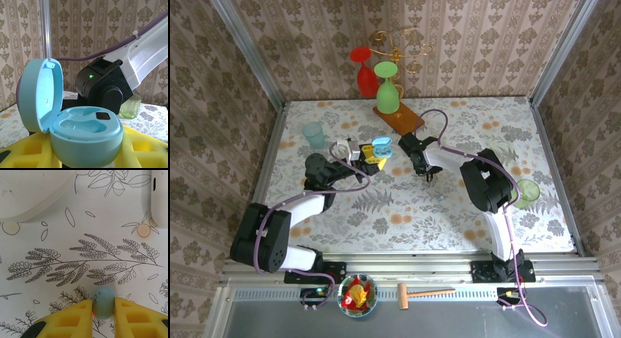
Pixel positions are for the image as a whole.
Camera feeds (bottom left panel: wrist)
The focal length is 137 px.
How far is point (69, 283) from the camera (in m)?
0.093
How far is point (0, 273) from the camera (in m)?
0.081
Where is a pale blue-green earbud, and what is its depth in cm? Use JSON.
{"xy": [104, 306], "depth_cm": 9.0}
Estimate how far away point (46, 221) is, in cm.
8.5
